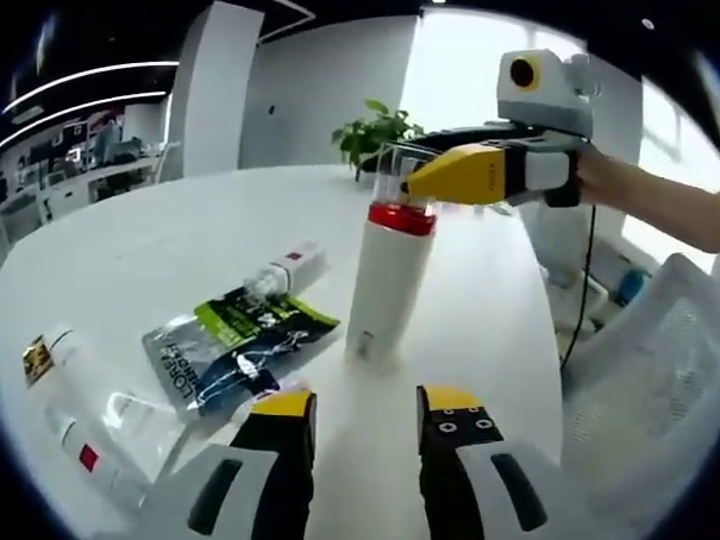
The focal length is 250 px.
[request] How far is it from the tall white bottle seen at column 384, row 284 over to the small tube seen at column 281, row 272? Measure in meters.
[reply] 0.140
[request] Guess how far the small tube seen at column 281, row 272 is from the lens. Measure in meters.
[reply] 0.250
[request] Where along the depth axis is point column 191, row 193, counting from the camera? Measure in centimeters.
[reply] 58.2
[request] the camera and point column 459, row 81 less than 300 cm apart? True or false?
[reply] true
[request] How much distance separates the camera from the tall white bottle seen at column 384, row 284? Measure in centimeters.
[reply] 14.8
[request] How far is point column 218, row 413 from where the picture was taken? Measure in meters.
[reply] 0.131
